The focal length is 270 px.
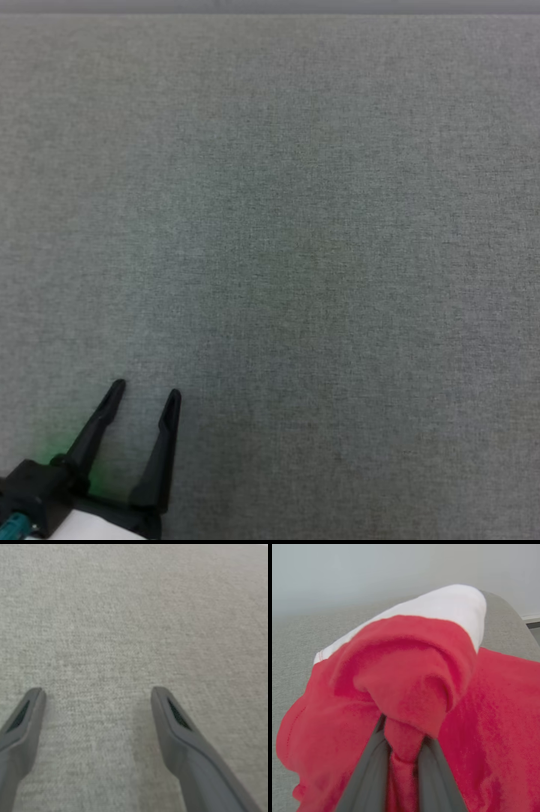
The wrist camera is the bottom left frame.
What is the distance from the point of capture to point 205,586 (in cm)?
18.7

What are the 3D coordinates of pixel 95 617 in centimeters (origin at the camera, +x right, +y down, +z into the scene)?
(-1.9, -3.0, 13.0)

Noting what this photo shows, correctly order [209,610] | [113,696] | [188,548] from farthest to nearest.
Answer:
[188,548], [209,610], [113,696]

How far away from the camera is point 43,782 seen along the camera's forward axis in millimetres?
80

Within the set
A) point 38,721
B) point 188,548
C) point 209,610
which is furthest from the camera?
point 188,548

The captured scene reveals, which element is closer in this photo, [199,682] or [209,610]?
[199,682]

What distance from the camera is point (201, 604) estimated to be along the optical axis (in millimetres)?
169

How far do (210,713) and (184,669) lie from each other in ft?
0.07

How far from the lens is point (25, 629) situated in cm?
11.1

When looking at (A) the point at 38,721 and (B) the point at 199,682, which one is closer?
(A) the point at 38,721

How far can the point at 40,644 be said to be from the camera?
10.9 cm

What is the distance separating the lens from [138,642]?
12.8cm

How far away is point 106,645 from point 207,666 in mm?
49

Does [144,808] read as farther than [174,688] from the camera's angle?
No

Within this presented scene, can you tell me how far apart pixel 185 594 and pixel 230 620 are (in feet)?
0.10

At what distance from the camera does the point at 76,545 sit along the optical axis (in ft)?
0.57

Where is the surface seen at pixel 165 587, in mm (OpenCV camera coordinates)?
(20, -58, 170)

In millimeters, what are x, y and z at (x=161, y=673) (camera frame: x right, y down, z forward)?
(12, -2, 121)

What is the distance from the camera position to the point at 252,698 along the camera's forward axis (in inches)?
5.16

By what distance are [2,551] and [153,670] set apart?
0.11 m

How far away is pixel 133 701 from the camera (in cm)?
10.8

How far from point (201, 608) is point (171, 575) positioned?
3.7cm

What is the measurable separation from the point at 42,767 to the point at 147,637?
0.08m
